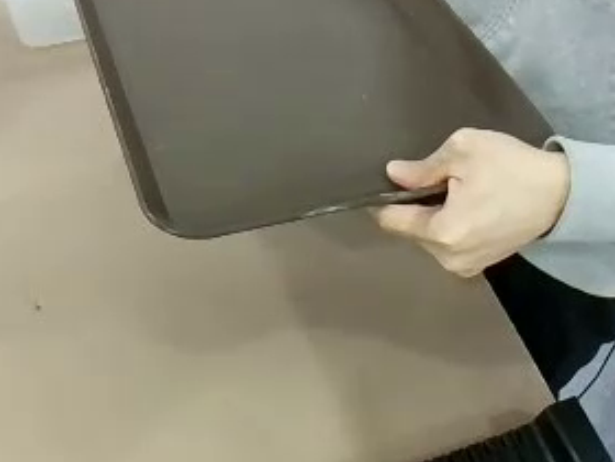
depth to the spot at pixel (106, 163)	816 mm
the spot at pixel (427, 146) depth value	555 mm
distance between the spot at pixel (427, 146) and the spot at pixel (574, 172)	115 mm
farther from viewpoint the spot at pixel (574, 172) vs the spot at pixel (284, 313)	the spot at pixel (284, 313)
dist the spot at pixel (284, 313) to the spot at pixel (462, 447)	202 mm
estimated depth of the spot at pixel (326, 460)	612 mm
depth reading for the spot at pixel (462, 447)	604 mm
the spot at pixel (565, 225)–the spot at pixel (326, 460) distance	273 mm
